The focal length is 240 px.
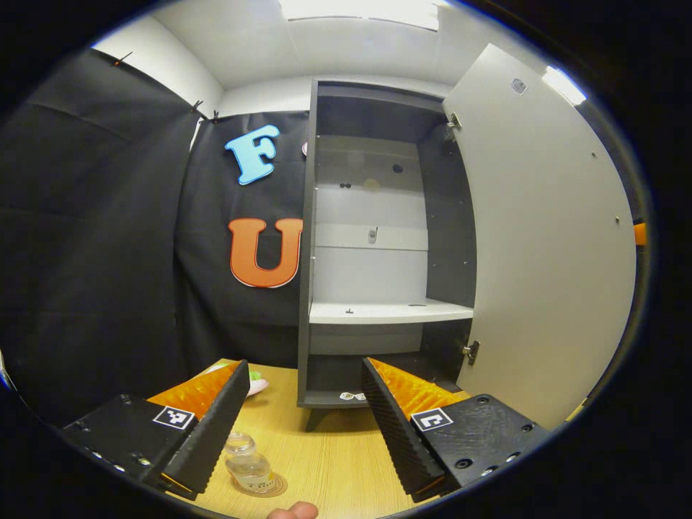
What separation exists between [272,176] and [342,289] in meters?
0.655

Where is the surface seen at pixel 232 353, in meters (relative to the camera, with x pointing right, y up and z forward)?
(-0.475, -0.467, 0.830)

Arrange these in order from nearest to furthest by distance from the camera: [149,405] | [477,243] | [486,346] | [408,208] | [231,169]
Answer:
[149,405] → [486,346] → [477,243] → [408,208] → [231,169]

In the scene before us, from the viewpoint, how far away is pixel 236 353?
824 mm

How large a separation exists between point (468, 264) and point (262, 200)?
0.819 metres

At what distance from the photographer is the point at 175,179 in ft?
2.458

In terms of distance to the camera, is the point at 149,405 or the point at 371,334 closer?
the point at 149,405

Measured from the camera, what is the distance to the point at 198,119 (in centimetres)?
81.2

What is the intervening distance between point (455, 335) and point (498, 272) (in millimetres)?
213

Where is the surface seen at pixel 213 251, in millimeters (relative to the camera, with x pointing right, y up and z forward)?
(-544, 40, 835)

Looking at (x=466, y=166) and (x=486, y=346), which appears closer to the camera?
(x=486, y=346)

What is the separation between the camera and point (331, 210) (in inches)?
27.72

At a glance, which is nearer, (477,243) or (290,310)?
(477,243)

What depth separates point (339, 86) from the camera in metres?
0.454

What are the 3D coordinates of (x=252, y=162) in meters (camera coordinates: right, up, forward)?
(-0.420, 0.519, 0.924)

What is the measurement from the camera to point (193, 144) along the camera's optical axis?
2.719 ft

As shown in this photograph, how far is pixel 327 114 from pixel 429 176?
1.275 feet

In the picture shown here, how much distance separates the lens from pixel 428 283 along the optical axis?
0.705 metres

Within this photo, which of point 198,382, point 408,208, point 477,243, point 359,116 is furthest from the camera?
point 408,208

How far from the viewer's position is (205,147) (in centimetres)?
85.8

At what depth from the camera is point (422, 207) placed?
73.6 cm

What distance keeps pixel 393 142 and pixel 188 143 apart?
3.077 ft

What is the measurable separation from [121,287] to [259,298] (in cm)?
56.4
